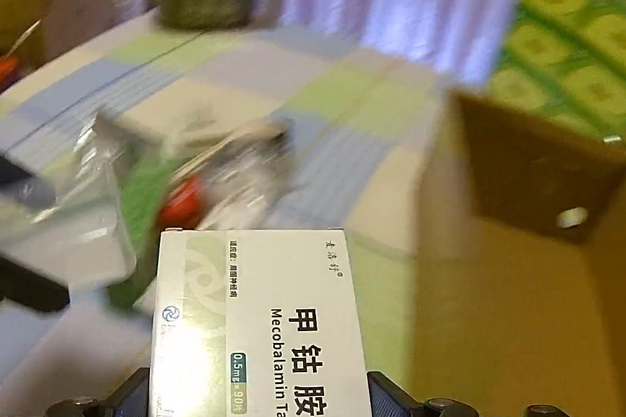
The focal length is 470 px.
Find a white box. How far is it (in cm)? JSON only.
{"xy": [260, 414], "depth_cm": 12.1}
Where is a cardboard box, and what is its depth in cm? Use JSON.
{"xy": [564, 288], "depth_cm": 37.7}
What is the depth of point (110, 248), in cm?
18.0
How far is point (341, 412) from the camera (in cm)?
12.2
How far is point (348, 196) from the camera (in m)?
0.431
